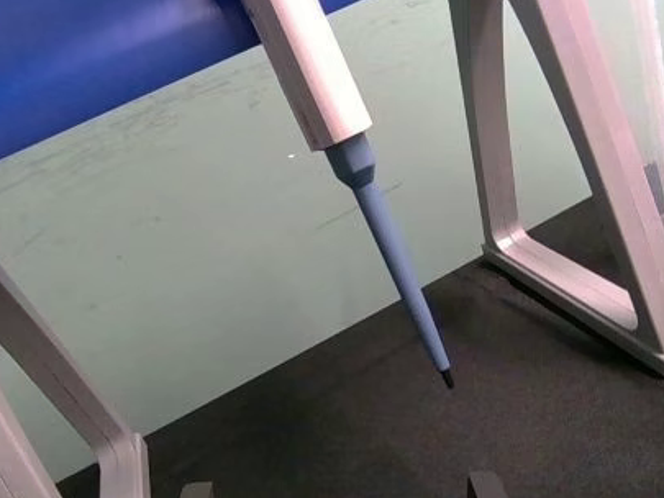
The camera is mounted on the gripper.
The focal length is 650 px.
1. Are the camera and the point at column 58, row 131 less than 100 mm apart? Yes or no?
No
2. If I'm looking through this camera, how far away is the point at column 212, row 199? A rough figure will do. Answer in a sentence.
I'd estimate 671 mm.
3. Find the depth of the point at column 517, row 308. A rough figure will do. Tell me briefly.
Depth: 386 mm.
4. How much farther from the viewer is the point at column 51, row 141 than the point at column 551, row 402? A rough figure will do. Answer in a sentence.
The point at column 51, row 141 is 291 mm farther back.
